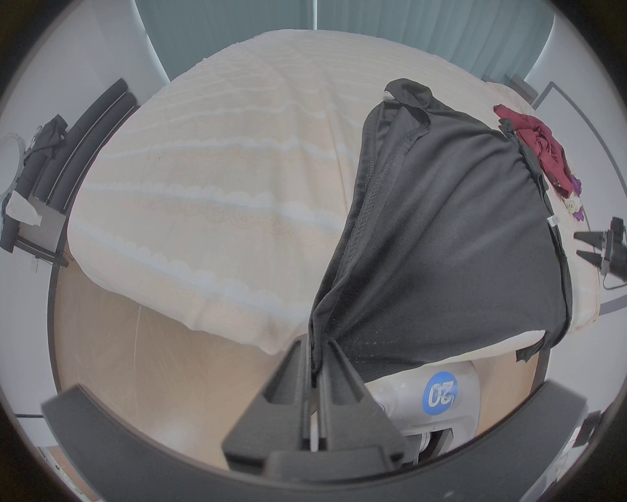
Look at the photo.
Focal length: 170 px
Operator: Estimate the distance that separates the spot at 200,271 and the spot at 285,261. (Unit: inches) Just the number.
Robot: 2.8
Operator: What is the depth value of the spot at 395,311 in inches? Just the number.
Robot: 4.5
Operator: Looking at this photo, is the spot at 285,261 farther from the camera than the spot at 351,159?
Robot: no
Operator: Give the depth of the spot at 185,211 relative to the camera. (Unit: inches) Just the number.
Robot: 5.4
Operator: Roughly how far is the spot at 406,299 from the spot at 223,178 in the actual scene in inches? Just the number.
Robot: 7.7
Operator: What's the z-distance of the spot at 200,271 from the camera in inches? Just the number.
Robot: 4.8
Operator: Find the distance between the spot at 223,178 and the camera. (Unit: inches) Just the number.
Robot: 5.9
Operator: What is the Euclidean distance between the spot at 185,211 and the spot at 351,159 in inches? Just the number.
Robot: 6.7
